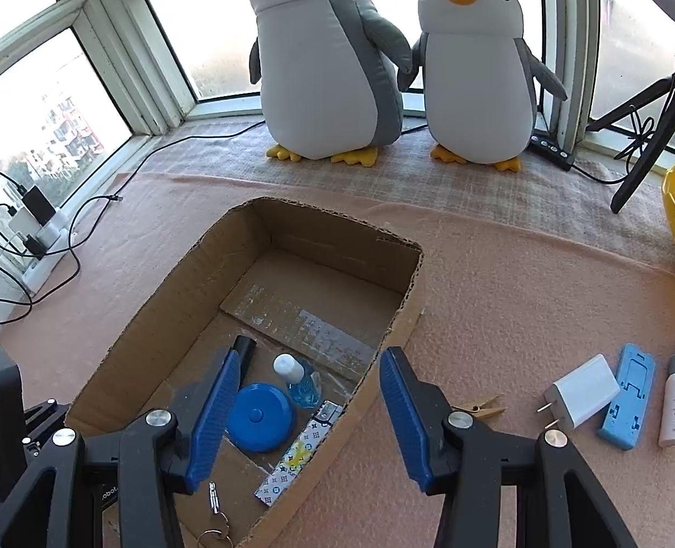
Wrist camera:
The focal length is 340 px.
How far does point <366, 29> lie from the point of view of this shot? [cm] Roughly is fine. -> 27 centimeters
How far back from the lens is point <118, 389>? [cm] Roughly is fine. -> 22 centimeters
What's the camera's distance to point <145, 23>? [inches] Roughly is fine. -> 16 inches
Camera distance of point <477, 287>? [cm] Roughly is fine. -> 25 centimeters
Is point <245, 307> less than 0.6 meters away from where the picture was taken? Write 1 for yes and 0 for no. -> 1
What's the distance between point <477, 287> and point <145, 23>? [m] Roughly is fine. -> 0.68 meters
